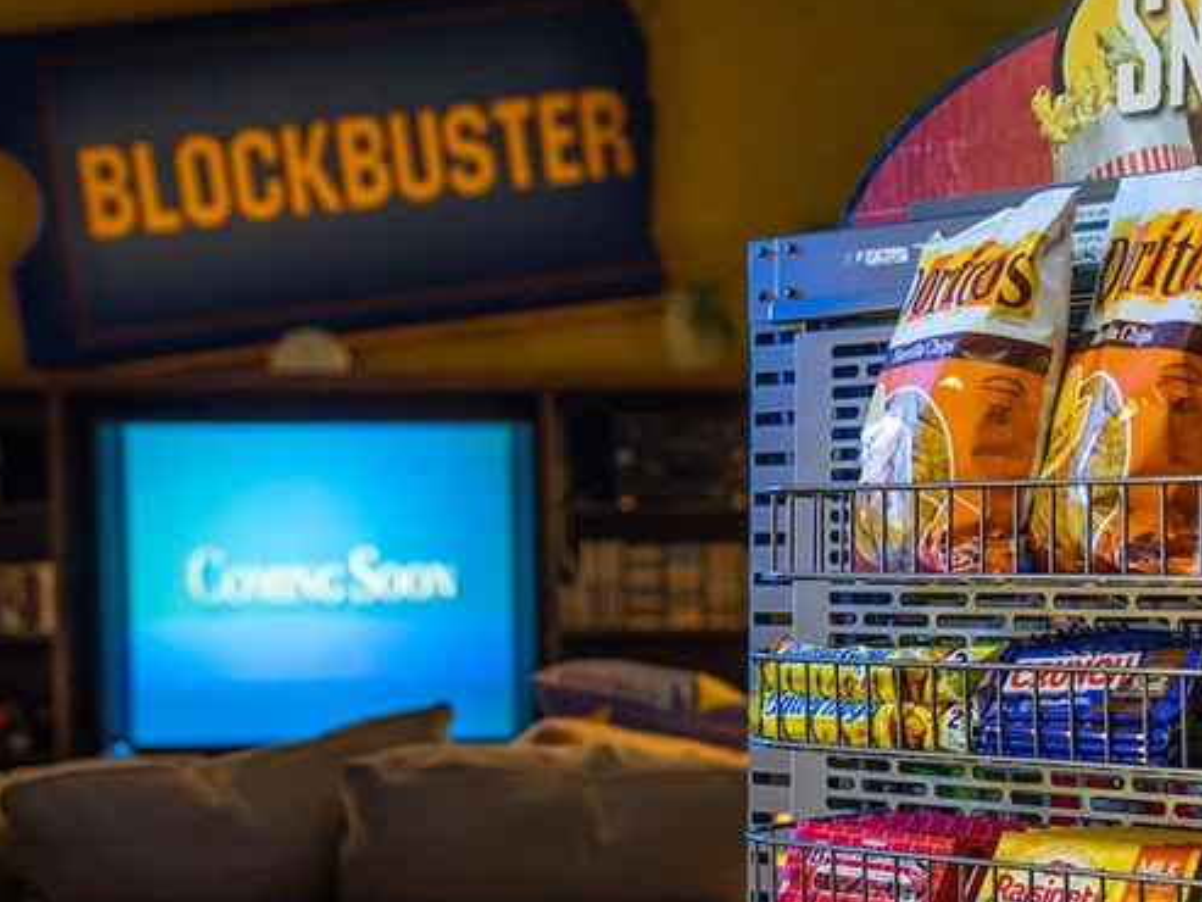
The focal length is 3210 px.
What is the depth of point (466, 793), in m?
4.150
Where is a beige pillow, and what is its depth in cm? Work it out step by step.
Position in the image: (196, 827)
Opposite edges: (15, 861), (444, 735)
Size in pixels = √((444 - 15)² + (861 - 735)²) = 447 px
True size ≈ 58.6 cm
Depth = focal length × true size / size in pixels = 3210 × 58.6 / 447 = 420.8 cm
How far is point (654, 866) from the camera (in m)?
4.190
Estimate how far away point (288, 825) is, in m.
4.235
